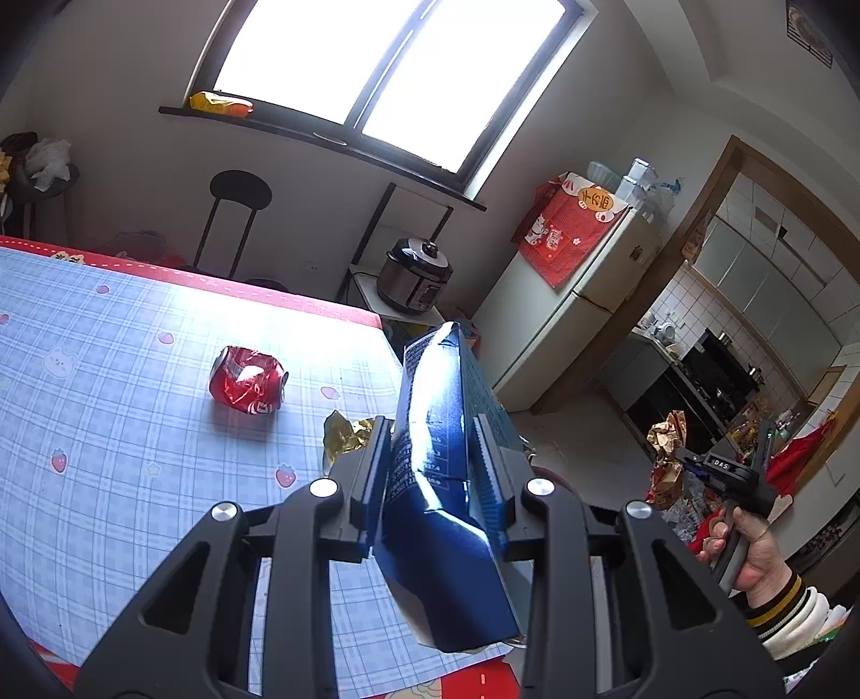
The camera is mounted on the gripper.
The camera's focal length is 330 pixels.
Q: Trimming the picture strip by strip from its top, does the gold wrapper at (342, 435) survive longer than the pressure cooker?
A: yes
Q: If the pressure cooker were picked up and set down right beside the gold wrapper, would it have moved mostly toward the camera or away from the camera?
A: toward the camera
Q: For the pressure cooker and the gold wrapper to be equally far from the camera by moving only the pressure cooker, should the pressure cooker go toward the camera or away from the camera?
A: toward the camera
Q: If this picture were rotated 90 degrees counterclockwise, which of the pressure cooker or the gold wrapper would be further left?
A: the pressure cooker
